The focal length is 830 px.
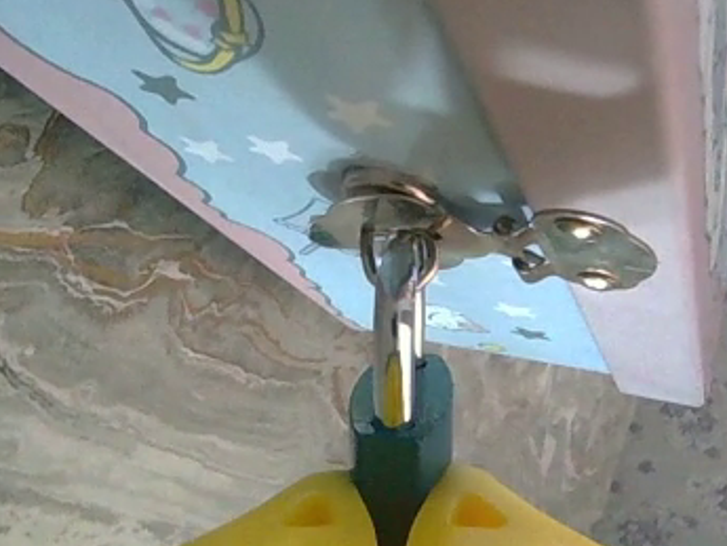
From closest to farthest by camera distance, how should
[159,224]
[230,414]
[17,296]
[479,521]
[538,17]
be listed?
1. [538,17]
2. [479,521]
3. [17,296]
4. [159,224]
5. [230,414]

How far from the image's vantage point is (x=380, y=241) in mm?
89

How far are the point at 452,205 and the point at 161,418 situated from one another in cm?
10.8

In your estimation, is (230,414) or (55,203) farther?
(230,414)

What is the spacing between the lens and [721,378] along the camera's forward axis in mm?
649

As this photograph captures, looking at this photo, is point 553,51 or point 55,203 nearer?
point 553,51

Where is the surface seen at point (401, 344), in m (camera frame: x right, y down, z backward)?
(0.004, 0.007, -0.081)

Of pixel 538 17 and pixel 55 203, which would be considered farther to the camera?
pixel 55 203

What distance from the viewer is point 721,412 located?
0.64 meters

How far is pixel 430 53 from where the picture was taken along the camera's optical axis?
6.2 centimetres

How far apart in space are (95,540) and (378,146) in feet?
0.40

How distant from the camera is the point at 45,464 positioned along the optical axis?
15.1 cm

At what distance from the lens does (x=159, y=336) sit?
166mm

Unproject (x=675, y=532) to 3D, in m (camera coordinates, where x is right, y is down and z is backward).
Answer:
(0.240, 0.198, -0.647)

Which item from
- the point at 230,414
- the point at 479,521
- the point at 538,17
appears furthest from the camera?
the point at 230,414

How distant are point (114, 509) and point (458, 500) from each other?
108 millimetres

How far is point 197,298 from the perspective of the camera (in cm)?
17.2

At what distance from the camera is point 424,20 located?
0.189 ft

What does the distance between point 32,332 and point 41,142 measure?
0.03 metres

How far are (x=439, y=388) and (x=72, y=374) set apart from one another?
8.7 centimetres

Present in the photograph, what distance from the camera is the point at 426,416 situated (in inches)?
3.27

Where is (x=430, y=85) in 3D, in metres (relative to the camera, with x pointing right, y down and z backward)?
(0.005, -0.015, -0.066)

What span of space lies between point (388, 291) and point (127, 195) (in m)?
0.08
